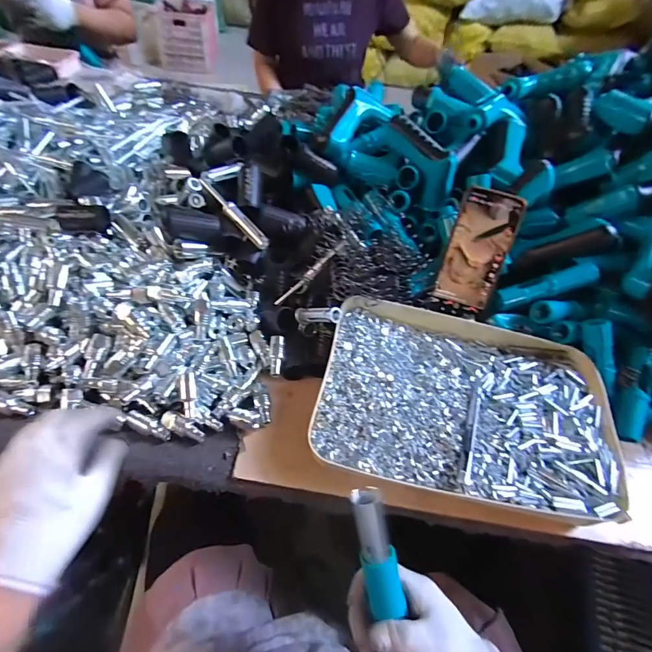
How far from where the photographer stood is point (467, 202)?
1.616 feet

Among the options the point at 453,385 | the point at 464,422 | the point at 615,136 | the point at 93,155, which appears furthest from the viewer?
the point at 93,155

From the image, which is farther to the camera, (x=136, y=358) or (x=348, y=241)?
(x=348, y=241)

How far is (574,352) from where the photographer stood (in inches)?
18.47

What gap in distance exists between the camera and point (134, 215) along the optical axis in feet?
1.98

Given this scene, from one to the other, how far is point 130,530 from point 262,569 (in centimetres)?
23.2

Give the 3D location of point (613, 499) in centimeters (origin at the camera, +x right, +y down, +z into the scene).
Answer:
(28.3, 17.3, 35.7)

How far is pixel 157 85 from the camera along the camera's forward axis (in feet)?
3.60

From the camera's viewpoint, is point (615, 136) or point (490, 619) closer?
point (490, 619)

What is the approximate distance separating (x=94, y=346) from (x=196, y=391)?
0.433 ft

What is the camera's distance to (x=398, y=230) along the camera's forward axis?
531mm

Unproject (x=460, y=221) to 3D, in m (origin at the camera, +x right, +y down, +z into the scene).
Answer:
(0.173, -0.133, 0.496)

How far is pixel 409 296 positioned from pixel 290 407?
0.21m

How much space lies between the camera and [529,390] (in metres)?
0.44

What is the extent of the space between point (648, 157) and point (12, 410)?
2.832 ft

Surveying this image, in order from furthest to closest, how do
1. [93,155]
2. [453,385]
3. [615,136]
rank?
[93,155]
[615,136]
[453,385]

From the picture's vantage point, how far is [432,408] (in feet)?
1.33

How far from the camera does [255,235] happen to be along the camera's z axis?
500 millimetres

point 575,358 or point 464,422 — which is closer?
point 464,422

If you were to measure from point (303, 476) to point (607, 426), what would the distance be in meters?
0.34

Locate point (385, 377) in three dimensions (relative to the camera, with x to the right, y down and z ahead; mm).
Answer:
(67, 61, 416)

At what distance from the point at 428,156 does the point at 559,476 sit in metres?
0.43

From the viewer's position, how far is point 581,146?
541mm
